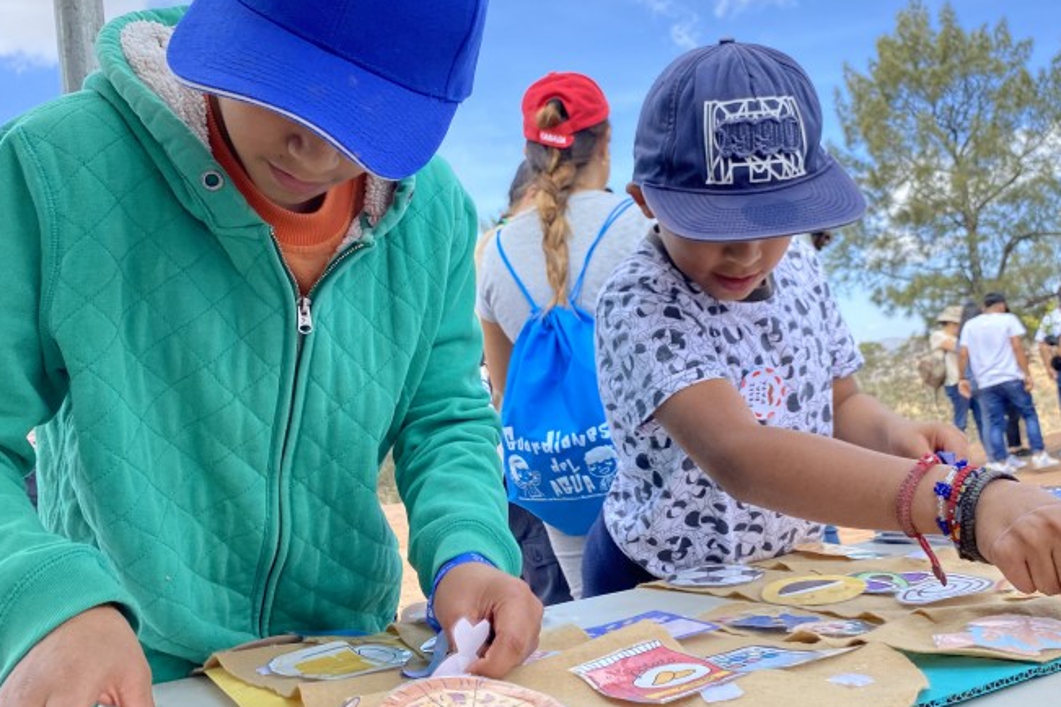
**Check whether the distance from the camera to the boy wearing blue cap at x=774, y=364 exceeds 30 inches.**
yes

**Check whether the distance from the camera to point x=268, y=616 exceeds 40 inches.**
yes

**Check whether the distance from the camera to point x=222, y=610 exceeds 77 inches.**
no

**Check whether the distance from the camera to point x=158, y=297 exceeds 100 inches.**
no

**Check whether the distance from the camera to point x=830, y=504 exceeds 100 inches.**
no

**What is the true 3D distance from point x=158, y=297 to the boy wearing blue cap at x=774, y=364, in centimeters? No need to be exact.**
about 70 centimeters

